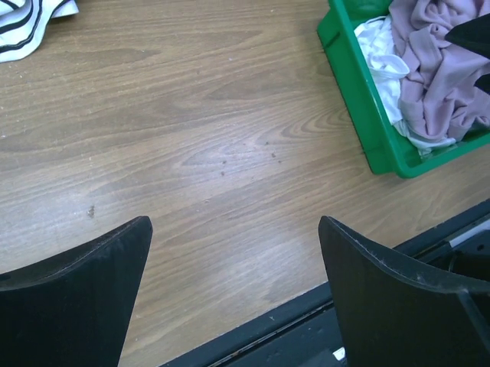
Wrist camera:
Prompt: quick one: does the green tray @ (390, 153) have to move left or right to line up with the gripper?
Response: Left

Prompt: Suppose the gripper slides to the right. Is it moving away from the fabric @ (441, 102)? Reply YES or NO.
Response: NO

Prompt: Is the white garment @ (387, 66) at a distance of more than 15 cm from the gripper's fingertips, in a straight line? Reply YES or NO.
Response: YES

Prompt: In screen terms, is the green tray @ (390, 153) up or down from the white garment @ (387, 66)?
Response: Down

